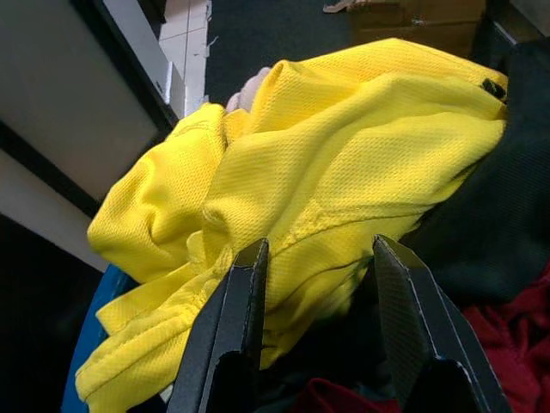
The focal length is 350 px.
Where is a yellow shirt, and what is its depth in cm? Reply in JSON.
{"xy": [345, 163], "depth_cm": 12.0}
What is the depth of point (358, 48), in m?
0.151
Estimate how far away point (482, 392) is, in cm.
6.1
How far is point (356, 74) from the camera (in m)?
0.146
